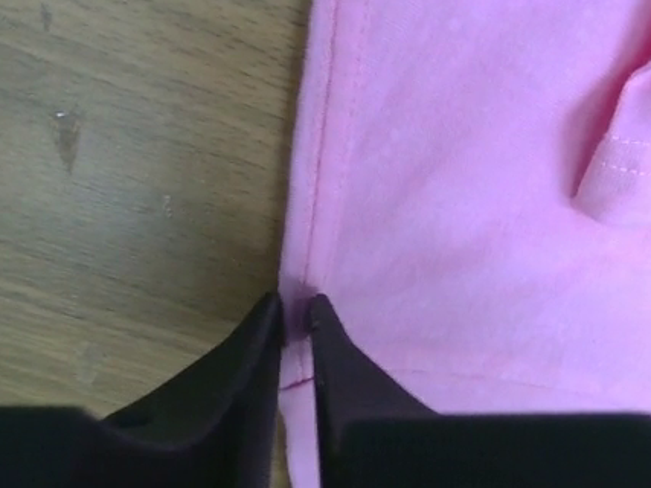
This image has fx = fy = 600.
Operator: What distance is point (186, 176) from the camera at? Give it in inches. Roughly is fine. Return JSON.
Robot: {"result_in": 5}
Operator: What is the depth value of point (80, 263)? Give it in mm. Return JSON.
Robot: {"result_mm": 143}
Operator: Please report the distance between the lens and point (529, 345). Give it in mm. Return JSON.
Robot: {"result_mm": 166}
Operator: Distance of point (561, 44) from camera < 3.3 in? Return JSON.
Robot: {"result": false}
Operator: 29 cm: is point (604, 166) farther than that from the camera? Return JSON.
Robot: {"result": false}
